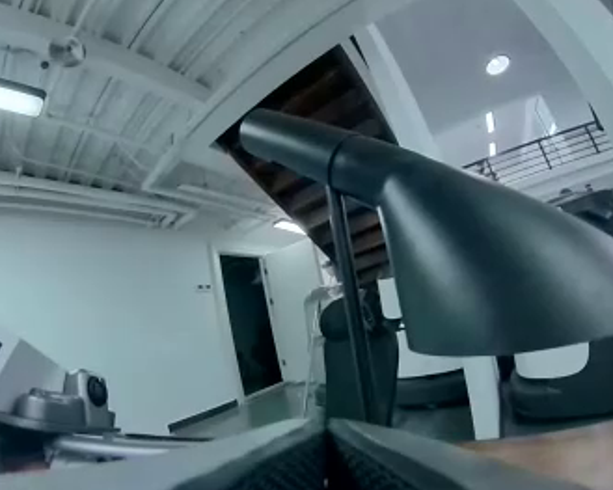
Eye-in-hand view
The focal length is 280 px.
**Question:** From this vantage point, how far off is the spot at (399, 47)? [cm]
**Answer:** About 411.8 cm.

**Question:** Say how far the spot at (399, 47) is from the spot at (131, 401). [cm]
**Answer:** approx 605.4 cm

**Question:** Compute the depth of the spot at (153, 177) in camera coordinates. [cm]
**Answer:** The camera is 239.9 cm from the spot at (153, 177).

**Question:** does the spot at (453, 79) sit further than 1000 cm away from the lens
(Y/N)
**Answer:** N

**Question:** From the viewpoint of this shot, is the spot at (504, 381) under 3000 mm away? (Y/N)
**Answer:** Y

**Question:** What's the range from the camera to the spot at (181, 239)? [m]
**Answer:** The camera is 3.410 m from the spot at (181, 239).

